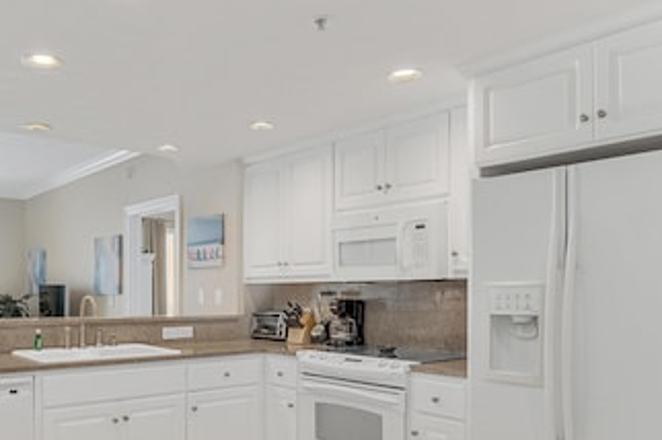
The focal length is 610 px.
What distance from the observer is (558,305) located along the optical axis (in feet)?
7.87

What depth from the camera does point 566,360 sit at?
233 cm

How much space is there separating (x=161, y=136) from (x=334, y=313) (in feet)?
5.30

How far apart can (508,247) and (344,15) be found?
1.09 metres

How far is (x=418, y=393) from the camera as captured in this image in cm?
299

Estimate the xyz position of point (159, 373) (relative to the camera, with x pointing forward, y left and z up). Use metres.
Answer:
(3.26, 0.97, -0.86)

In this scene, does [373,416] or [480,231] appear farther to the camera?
[373,416]

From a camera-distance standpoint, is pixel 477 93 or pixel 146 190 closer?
pixel 477 93

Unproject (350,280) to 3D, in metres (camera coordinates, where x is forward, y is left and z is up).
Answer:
(3.79, -0.10, -0.38)

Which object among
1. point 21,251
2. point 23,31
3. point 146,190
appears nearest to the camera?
point 23,31

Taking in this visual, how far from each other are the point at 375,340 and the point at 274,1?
2.40 metres

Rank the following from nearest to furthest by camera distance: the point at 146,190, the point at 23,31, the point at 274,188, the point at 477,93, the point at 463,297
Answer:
1. the point at 23,31
2. the point at 477,93
3. the point at 463,297
4. the point at 274,188
5. the point at 146,190

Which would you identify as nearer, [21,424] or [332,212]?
[21,424]

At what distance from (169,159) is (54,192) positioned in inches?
126

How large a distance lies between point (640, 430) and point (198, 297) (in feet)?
11.2

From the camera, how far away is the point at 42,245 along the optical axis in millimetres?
7513

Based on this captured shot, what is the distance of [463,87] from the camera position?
10.7 ft

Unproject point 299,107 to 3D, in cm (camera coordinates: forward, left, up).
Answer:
(346, 20, 60)

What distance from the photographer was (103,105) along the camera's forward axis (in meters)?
3.21

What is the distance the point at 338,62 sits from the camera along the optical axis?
9.35 ft

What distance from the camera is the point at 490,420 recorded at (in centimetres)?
254

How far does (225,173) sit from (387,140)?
4.96ft

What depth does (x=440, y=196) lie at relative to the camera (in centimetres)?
343
